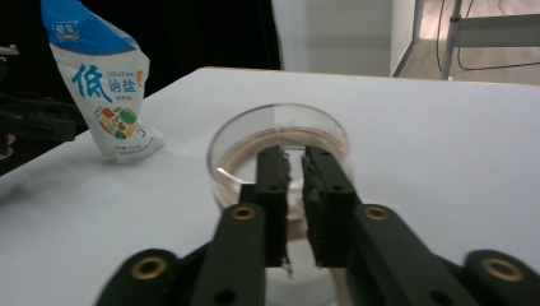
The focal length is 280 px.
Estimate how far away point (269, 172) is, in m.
0.089
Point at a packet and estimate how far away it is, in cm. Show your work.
Position in the image: (102, 60)
Opposite edges: (69, 91), (143, 54)
Span in the image = sqrt((143 - 69)^2 + (91 - 54)^2) = 83 px
Physical span: about 9.5 cm
Depth = focal length * physical span / span in the image = 280 * 9.5 / 83 = 32.0 cm
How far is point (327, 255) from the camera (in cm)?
8.2
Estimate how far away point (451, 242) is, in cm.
19.8
